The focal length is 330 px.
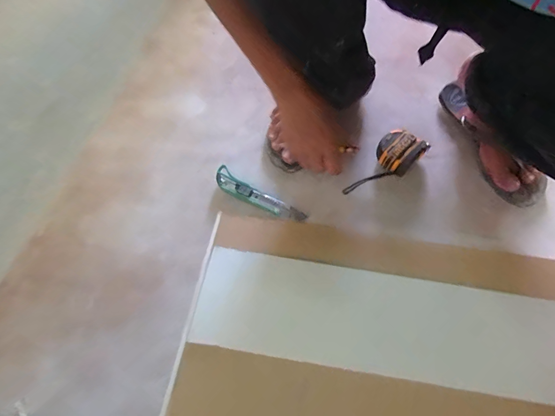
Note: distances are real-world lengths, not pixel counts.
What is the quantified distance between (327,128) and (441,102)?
0.946ft

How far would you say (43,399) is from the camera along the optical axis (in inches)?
18.10

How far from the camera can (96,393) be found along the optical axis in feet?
1.502

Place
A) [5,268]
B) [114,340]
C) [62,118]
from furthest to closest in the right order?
[62,118] > [5,268] > [114,340]

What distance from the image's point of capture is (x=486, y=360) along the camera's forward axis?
0.413 metres

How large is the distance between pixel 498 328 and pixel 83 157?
0.727 metres

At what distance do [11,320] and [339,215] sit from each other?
498mm

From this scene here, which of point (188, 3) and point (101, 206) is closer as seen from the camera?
point (101, 206)

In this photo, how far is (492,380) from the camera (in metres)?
0.402

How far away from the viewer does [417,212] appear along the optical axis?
51.5cm

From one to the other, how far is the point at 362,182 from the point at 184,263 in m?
0.309

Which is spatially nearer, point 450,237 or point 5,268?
point 450,237

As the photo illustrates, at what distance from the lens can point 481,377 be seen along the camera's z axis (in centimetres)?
40.5

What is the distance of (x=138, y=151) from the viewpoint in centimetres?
61.0

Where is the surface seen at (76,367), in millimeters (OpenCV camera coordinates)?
(-267, 215, 476)

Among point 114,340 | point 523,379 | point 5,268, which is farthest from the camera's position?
point 5,268

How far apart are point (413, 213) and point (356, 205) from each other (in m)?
0.094

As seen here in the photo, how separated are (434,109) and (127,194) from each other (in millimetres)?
572

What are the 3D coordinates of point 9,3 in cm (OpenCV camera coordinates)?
(-59.2, -45.8, 80.6)

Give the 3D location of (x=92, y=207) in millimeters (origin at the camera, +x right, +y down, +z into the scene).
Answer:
(-300, -1, 577)

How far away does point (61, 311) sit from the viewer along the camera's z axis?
1.674 feet

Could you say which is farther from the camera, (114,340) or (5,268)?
(5,268)

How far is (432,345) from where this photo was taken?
43.1 cm
